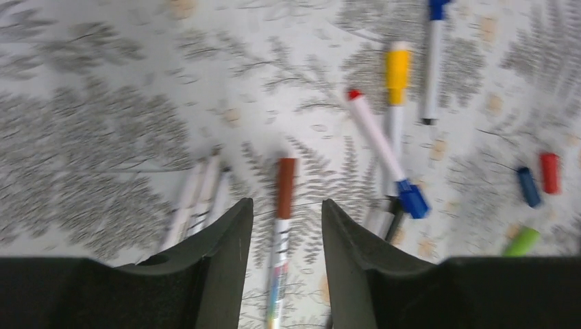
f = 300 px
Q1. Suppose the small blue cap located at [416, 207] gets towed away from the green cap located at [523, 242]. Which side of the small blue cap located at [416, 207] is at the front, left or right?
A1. left

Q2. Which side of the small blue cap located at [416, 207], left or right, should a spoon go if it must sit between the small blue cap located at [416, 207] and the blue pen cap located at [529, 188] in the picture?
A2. right

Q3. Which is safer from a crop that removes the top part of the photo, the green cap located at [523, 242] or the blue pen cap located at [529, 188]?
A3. the green cap

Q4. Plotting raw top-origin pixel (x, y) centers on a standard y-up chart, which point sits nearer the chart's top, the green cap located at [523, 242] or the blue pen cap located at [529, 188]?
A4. the green cap

